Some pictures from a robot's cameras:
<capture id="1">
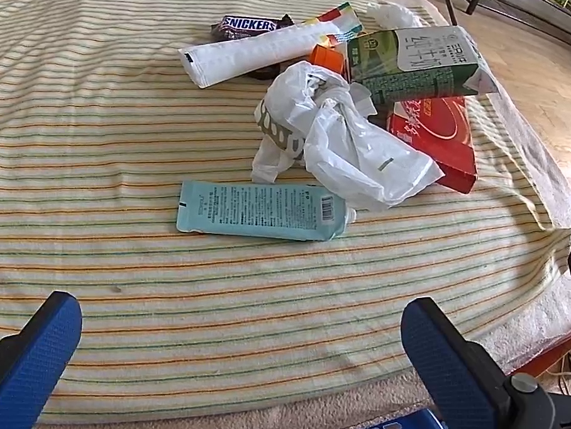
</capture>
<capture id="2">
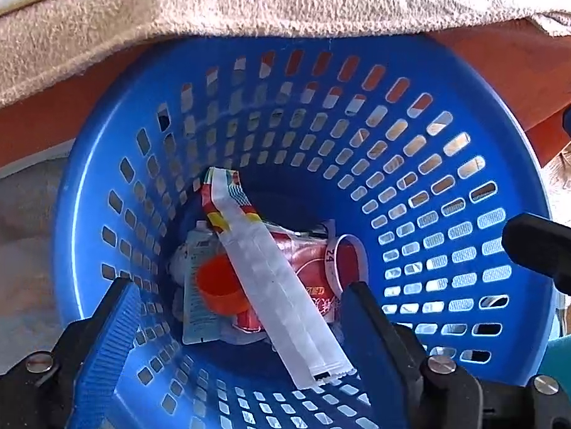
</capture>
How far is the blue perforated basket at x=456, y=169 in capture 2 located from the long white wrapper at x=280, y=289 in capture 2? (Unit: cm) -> 14.1cm.
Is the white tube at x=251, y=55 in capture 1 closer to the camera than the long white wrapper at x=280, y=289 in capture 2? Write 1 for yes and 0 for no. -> 0
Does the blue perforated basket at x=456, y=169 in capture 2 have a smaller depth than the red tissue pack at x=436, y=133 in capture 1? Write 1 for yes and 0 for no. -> 1
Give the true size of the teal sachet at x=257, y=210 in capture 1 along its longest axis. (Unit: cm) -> 10.6cm.
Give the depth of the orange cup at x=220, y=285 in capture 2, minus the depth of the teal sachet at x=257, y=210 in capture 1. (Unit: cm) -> 4.2cm.
